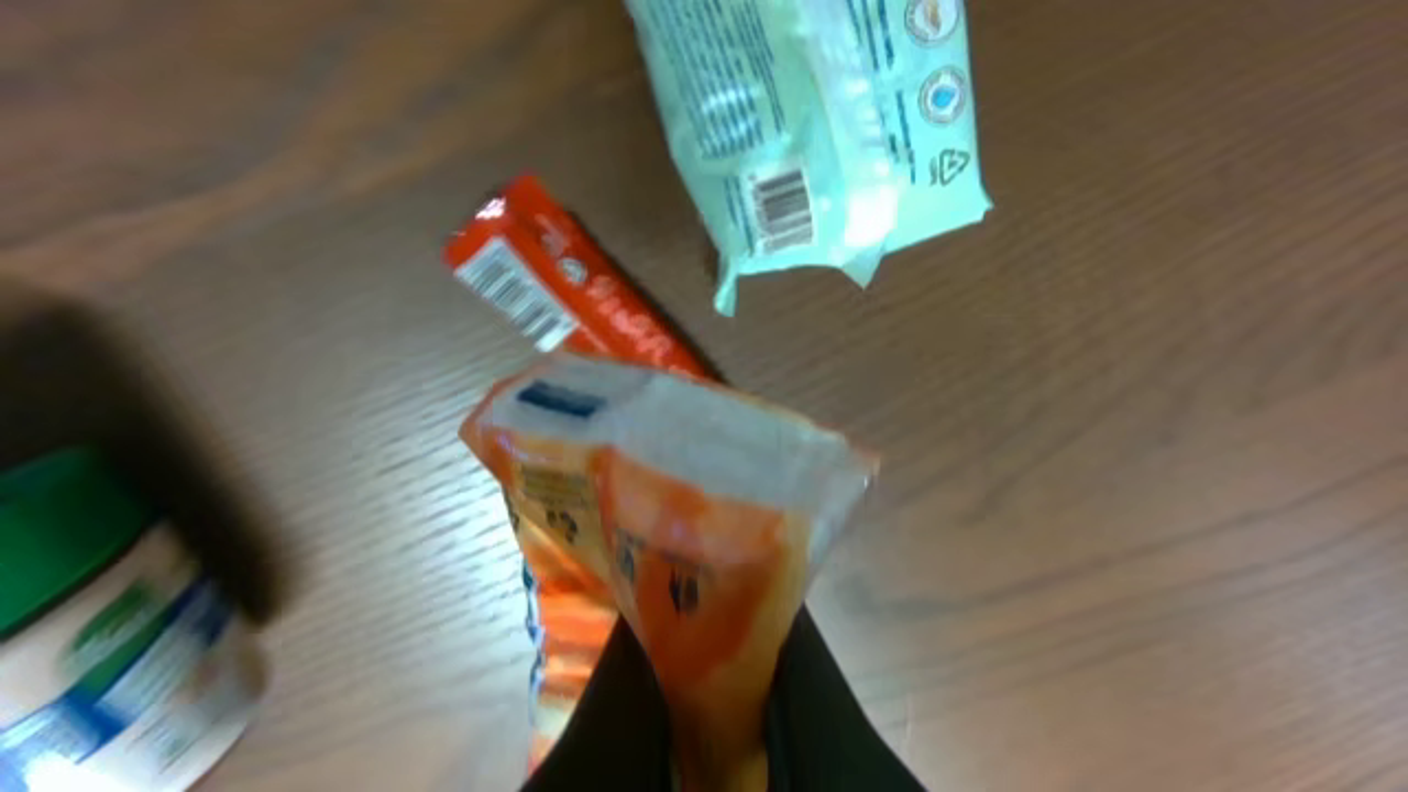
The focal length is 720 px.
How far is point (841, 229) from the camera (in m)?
0.185
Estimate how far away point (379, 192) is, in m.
0.187
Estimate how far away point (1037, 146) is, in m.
0.210
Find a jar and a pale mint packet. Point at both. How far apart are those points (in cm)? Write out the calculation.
Jar: pixel (128, 658), depth ~ 17.0 cm
Pale mint packet: pixel (815, 89), depth ~ 16.9 cm
Difference in the image plane ~ 21.3 cm
Depth difference = 17.0 - 16.9 = 0.1 cm
Total distance = sqrt(difference in the image plane**2 + depth difference**2) = sqrt(21.3**2 + 0.1**2) = 21.3 cm
